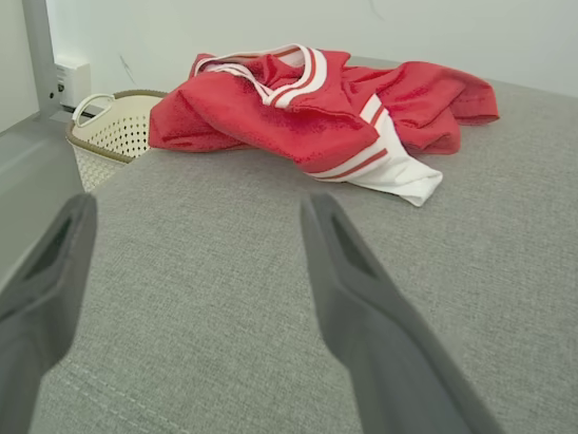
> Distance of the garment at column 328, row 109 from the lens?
roughly 30.5 centimetres
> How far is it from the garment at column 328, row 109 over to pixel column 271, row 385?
roughly 15.5 centimetres
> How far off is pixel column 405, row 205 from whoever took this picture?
roughly 32.4 centimetres
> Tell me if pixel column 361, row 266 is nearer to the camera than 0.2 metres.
yes
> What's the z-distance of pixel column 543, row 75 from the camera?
roughly 67.1 centimetres
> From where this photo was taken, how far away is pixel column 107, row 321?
roughly 25.8 centimetres
